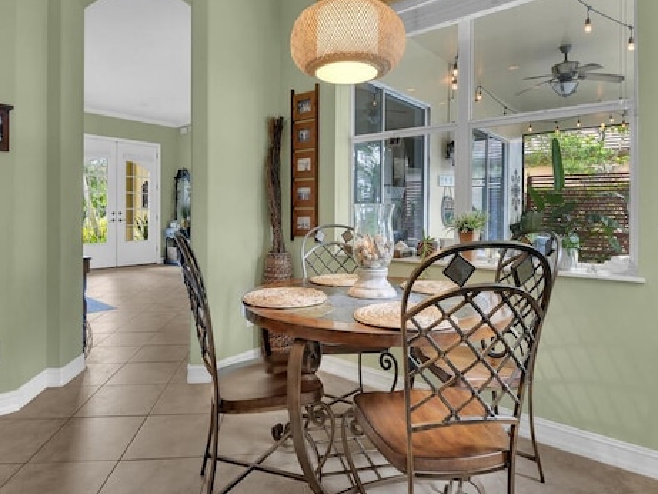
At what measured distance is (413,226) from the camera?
2978mm

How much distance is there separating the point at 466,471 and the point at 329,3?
69.4 inches

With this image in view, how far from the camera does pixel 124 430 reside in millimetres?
2297

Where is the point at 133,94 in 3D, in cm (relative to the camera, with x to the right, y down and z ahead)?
(-312, -243, 654)

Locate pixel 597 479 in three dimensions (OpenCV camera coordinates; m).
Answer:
(1.15, 0.99, 1.99)

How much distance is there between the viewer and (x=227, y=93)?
2.95m

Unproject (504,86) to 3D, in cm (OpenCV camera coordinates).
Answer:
(104, -95, 251)

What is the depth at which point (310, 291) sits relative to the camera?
1885 millimetres

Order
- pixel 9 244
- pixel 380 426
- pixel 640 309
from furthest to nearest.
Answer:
1. pixel 9 244
2. pixel 640 309
3. pixel 380 426

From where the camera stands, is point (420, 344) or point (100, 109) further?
point (100, 109)

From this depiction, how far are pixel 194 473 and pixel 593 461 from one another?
5.96ft

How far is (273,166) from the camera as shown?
3267 millimetres

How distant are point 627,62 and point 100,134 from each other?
25.7 ft

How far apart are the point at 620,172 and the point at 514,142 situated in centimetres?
54

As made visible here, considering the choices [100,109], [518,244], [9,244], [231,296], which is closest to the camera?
[518,244]

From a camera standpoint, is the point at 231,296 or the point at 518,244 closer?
the point at 518,244

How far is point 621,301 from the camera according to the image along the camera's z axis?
6.72 feet

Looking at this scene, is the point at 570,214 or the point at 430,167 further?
the point at 430,167

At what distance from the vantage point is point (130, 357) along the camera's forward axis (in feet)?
11.1

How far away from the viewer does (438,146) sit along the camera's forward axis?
2791 mm

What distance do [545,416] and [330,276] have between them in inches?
50.7

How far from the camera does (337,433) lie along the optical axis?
2312 mm

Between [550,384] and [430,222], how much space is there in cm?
115
